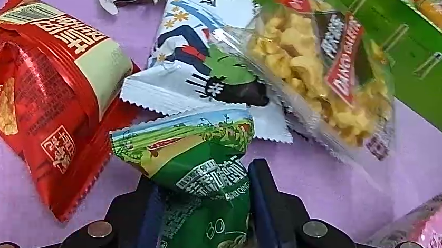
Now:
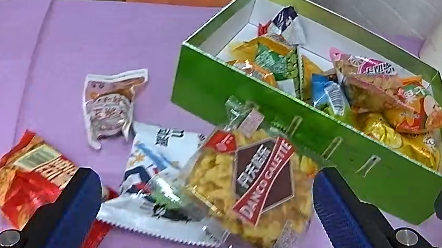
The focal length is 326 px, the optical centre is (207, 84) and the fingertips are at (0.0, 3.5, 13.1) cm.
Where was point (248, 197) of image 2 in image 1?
[336, 69]
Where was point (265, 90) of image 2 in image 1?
out of view
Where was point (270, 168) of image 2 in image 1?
[348, 43]
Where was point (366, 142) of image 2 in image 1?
[433, 34]
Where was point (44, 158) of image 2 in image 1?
[40, 14]
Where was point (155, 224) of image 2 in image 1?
[209, 108]
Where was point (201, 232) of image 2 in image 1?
[273, 119]
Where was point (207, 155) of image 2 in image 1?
[275, 16]
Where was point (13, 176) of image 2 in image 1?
out of view
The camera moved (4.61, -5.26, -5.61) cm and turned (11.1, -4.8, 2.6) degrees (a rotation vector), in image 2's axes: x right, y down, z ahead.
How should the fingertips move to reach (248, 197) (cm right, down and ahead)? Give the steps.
Same point in image 1: (336, 69)
Lens distortion: small
With the camera's turn undone = (336, 69) rotated by (-11.1, 4.8, -2.6) degrees = (371, 126)
Disparity in x = 371 - 248 = 123 px
Pixels from centre = 371 - 207 = 164 px
Depth = (focal length * move right - pixels from centre * move ahead) / disparity = (326 * 4.61 - 164 * (-5.61)) / 123 = (1502.86 - (-920.04)) / 123 = 2422.9 / 123 = 19.7 cm
Right of the camera: about 2.6 cm
Down from the camera: about 7.2 cm
From the fingertips = (right, down, depth) - fingertips = (2.6, 7.2, 19.7) - (0.0, 3.5, 13.1) = (2.6, 3.7, 6.6) cm
Between the fingers? no
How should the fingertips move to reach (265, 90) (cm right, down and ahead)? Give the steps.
Same point in image 1: out of view, so can't triangulate
Depth by eye: about 24.9 cm
Right of the camera = (x - centre x) * depth / focal length = (265 - 207) * 24.9 / 326 = 4.4 cm
Down from the camera = (y - centre y) * depth / focal length = (90 - 84) * 24.9 / 326 = 0.5 cm
From the fingertips = (right, down, depth) - fingertips = (4.4, 0.5, 24.9) - (0.0, 3.5, 13.1) = (4.4, -3.0, 11.8) cm
Between the fingers? no
